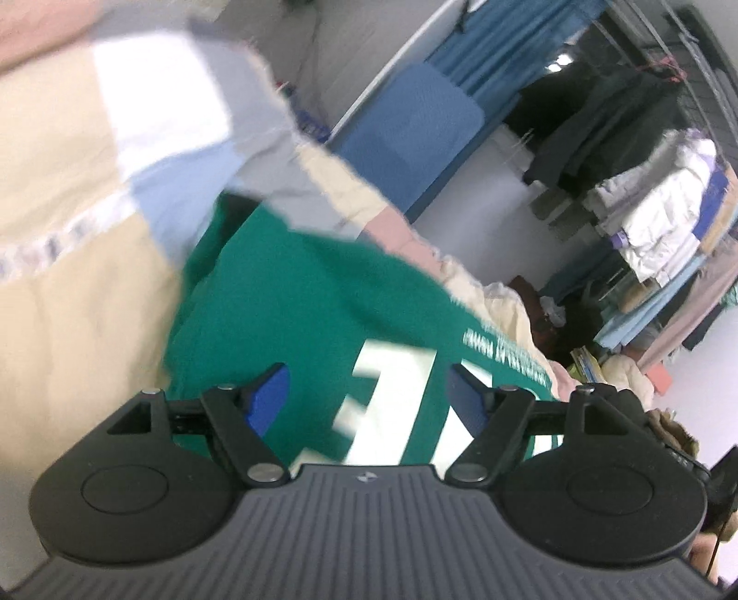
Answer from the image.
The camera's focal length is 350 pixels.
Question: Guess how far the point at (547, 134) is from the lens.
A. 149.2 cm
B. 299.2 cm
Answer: A.

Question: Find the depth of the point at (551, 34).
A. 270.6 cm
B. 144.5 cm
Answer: B.

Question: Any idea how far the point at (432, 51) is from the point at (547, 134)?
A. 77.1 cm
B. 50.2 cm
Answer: A.

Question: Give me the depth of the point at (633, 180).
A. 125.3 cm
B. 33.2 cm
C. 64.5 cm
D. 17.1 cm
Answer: A.

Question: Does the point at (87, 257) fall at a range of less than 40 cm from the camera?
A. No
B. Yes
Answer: B.

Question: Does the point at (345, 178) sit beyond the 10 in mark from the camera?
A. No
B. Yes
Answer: B.

